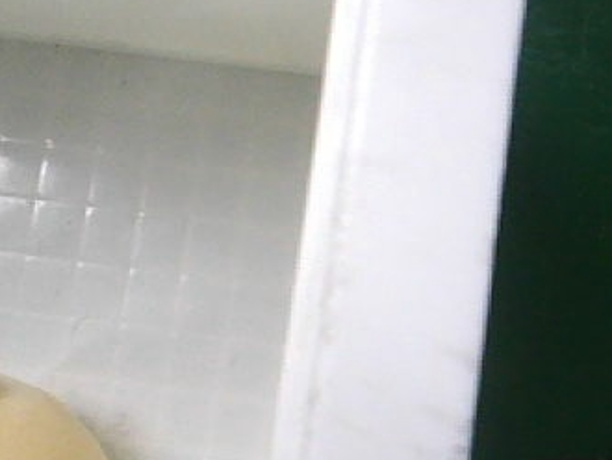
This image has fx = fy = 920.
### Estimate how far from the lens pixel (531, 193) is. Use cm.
30.2 cm

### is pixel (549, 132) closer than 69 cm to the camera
Yes

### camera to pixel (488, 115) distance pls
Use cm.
11.6 cm

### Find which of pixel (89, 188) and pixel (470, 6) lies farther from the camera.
Pixel (89, 188)

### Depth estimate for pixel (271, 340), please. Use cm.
32.0 cm

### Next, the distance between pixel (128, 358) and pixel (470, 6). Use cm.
23.2 cm

